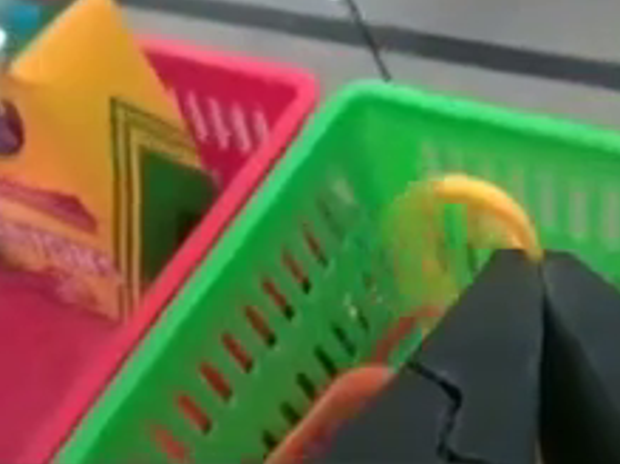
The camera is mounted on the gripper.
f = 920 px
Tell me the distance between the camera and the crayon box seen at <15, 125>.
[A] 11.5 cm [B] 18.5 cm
[B] 18.5 cm
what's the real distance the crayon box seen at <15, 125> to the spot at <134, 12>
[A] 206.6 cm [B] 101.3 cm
[A] 206.6 cm
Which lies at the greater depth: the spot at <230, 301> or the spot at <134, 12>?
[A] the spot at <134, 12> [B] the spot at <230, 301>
[A] the spot at <134, 12>
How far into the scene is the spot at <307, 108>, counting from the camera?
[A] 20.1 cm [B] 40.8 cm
[A] 20.1 cm
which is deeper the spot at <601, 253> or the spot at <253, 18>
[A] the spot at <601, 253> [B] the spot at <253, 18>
[B] the spot at <253, 18>
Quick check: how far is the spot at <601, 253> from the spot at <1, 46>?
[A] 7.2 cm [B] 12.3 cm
[B] 12.3 cm
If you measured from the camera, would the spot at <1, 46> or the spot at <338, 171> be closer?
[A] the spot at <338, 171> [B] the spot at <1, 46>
[B] the spot at <1, 46>
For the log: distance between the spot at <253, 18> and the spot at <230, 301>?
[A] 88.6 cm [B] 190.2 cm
[B] 190.2 cm
